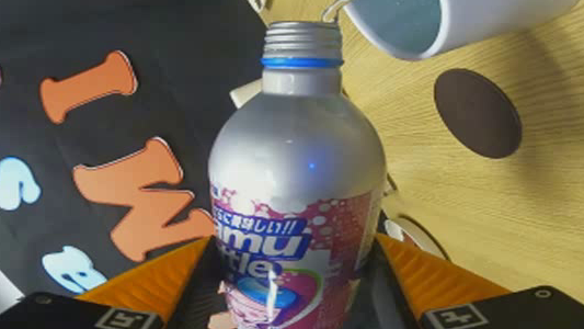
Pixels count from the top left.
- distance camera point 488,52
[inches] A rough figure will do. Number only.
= 8
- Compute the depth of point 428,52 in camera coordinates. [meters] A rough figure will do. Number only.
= 0.11
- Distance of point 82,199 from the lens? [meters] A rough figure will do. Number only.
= 0.76
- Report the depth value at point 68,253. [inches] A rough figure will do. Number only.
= 31
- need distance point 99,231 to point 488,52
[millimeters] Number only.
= 886
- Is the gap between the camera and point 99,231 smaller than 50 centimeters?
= Nope.
